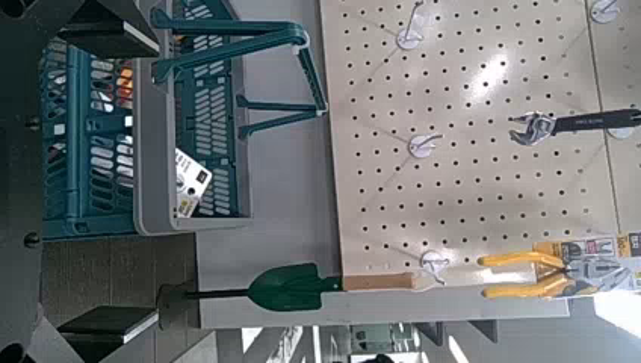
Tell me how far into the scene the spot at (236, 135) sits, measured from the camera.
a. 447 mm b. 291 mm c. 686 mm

a

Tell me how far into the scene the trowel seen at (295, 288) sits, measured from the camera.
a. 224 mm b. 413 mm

b

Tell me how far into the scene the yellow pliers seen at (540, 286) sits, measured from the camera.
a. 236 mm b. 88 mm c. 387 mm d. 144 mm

c

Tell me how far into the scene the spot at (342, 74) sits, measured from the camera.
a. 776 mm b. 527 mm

b

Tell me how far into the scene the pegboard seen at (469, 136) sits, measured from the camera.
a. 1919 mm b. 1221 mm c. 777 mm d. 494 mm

d

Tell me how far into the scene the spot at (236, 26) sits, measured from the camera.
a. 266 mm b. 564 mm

a

